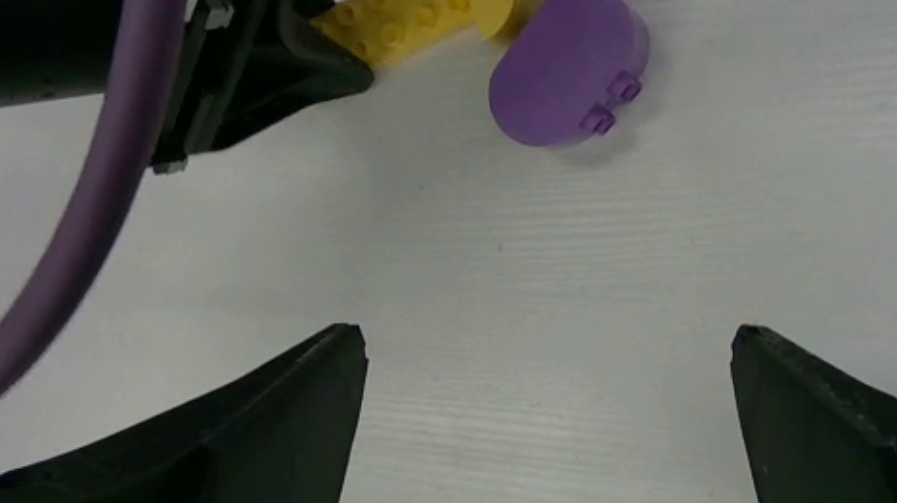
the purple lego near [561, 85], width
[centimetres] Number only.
6.1
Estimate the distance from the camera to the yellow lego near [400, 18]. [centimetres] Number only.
30.3
